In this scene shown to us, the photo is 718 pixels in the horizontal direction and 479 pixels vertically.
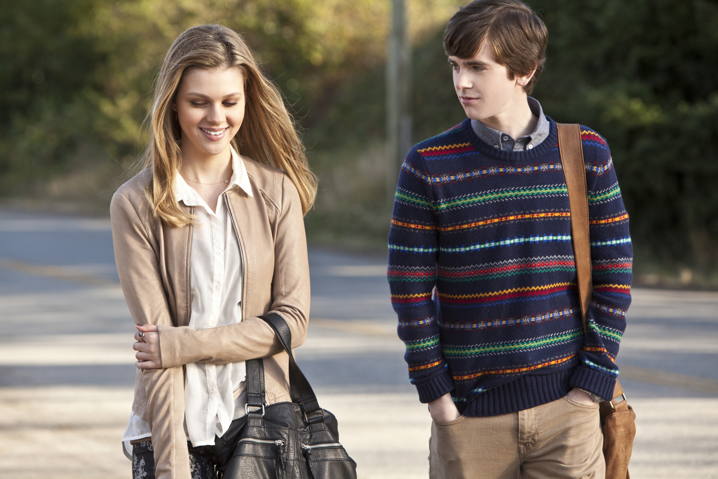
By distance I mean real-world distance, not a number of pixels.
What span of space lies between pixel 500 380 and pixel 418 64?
42.6m

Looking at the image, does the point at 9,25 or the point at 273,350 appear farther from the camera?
the point at 9,25

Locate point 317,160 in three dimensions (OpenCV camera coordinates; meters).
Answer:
(-1.10, -2.10, 42.91)

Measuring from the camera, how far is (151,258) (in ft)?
15.1

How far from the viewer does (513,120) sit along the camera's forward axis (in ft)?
15.7

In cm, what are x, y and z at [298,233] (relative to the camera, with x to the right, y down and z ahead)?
(-18, -2, 491)

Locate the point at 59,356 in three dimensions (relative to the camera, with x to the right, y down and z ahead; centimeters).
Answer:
(-255, 99, 1380)

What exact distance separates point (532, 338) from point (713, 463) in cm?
426

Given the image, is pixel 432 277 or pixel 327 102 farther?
pixel 327 102

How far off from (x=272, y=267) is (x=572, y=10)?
20397 millimetres

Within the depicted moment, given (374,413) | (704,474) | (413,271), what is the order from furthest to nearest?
(374,413) > (704,474) > (413,271)

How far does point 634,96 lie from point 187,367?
18388 millimetres

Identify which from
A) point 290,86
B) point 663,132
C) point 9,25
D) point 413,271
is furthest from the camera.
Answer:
point 9,25

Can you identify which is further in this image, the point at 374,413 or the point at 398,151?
the point at 398,151

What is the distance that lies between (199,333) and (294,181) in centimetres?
77

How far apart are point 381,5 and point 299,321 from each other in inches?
1788

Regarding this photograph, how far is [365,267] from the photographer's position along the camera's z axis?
76.6ft

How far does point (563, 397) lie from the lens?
468 cm

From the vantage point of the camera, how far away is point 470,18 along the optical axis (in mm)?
4566

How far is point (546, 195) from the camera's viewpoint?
4.65m

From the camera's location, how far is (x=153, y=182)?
4.70 meters

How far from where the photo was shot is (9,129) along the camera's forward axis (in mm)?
61500

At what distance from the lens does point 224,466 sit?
457 cm
